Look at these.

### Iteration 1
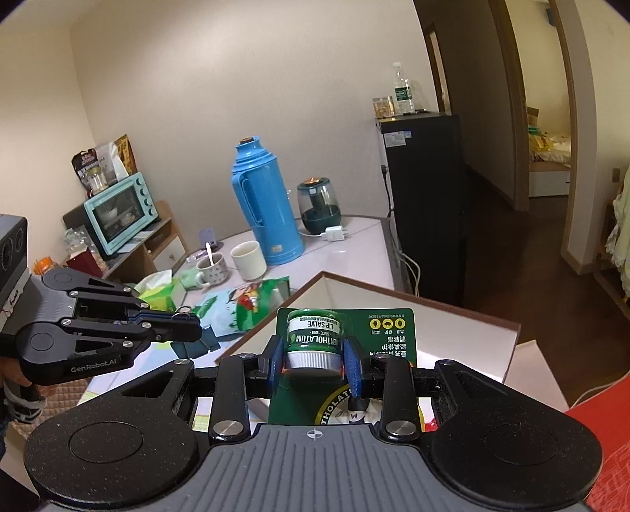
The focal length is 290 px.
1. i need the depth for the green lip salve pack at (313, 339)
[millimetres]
135 mm

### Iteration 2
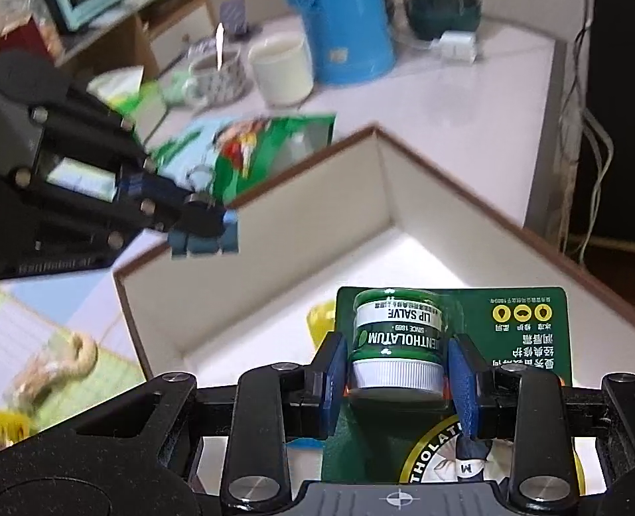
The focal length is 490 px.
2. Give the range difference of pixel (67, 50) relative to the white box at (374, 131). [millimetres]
726 mm
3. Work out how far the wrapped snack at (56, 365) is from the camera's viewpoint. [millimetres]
448 mm
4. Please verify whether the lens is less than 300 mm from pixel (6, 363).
no
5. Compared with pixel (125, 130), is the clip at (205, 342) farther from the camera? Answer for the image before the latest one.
no
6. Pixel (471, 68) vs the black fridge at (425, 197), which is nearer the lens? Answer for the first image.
the black fridge at (425, 197)
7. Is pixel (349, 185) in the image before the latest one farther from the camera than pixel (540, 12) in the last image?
yes
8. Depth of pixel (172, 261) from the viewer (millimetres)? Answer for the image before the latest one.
1523 mm
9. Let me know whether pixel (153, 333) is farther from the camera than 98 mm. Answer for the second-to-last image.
yes
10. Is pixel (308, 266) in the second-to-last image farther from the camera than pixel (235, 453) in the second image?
yes
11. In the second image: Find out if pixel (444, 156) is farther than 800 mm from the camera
no
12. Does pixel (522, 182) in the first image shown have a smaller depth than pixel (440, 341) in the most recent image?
no
